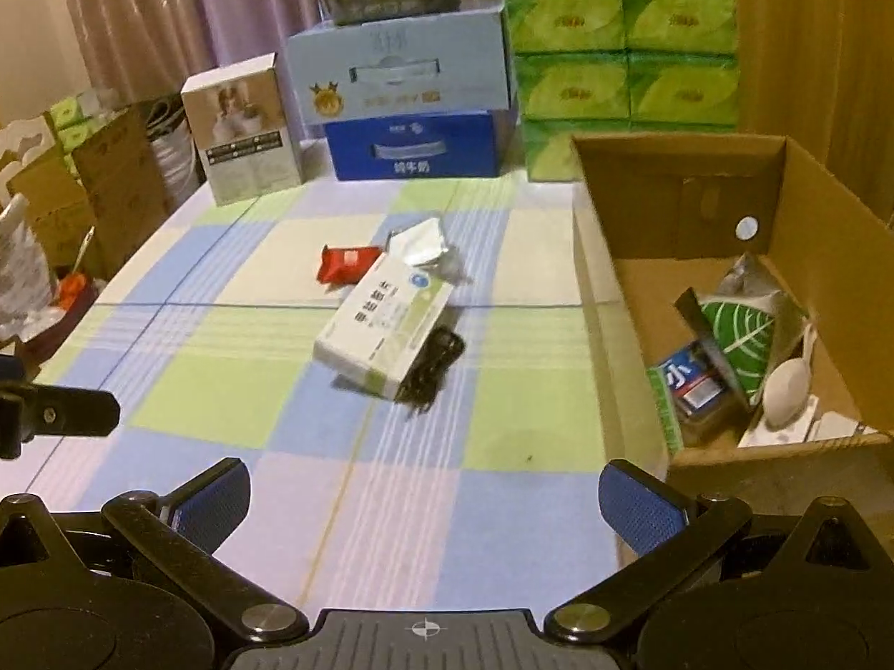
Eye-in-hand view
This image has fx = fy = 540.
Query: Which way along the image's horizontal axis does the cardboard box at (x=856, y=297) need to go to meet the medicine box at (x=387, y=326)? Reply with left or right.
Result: left
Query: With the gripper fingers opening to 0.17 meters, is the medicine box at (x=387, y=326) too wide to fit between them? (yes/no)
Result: no
